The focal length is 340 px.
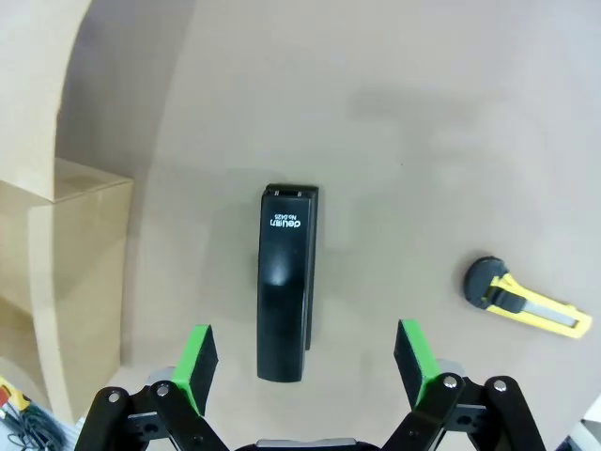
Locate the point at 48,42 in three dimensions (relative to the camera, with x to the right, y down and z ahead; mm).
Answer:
(-122, -92, 112)

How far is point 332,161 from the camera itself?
8.01 inches

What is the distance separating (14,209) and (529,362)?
0.485m

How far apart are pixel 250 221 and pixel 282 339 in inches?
3.08

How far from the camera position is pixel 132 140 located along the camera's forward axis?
0.690 ft

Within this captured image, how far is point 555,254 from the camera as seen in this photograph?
204 millimetres

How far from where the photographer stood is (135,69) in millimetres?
195

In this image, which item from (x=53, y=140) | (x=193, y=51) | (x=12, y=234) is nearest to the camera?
(x=53, y=140)

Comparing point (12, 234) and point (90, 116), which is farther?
point (12, 234)

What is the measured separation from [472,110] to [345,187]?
97 millimetres

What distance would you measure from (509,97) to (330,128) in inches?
4.78

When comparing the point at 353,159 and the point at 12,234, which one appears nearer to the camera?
the point at 353,159

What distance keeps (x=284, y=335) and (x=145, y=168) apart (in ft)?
0.475

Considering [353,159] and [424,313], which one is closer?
[353,159]

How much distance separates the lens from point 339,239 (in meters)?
0.217

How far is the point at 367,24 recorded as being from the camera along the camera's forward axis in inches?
6.97

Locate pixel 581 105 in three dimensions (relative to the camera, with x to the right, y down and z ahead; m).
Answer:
(0.201, -0.091, 0.171)

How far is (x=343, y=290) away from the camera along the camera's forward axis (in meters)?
0.227

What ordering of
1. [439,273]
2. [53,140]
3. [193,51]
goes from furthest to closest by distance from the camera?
[439,273] → [193,51] → [53,140]

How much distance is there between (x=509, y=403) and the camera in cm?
7.8

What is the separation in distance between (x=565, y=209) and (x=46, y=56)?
0.332 meters

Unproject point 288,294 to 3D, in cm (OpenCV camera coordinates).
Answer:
(-0.7, 3.4, 18.5)

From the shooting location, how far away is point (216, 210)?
219mm
